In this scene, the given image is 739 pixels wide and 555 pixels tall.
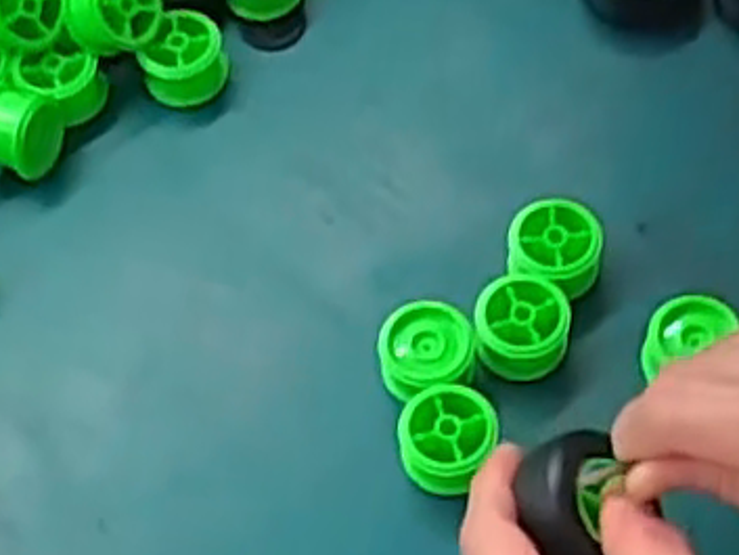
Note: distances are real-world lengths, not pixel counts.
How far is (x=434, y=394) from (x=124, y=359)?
0.118 metres

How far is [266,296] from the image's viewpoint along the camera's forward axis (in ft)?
1.654

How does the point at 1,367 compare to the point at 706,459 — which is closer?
the point at 706,459

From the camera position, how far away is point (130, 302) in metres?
0.499

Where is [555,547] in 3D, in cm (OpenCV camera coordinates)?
(5.4, 7.8, 37.7)

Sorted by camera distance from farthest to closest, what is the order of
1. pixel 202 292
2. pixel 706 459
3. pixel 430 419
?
1. pixel 202 292
2. pixel 430 419
3. pixel 706 459

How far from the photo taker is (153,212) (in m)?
0.517

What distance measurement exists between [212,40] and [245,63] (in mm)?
18

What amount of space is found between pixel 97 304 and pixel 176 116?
90 millimetres

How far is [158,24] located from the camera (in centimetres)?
53.2

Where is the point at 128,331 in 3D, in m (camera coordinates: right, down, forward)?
(-0.089, 0.021, 0.495)

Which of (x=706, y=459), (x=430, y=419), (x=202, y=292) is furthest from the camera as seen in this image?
(x=202, y=292)

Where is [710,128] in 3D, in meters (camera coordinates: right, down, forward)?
(0.132, -0.057, 0.513)

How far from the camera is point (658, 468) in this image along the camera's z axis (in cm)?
36.9

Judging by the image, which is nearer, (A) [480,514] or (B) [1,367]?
(A) [480,514]

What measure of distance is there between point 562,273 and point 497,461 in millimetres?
102

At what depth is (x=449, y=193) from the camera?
1.693 feet

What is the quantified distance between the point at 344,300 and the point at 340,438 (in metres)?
0.054

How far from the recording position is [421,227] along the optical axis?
0.513 meters

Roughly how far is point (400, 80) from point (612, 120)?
8.5 cm

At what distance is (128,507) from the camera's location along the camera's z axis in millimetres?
469

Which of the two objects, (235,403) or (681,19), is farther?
(681,19)

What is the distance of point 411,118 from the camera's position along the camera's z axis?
1.730 feet
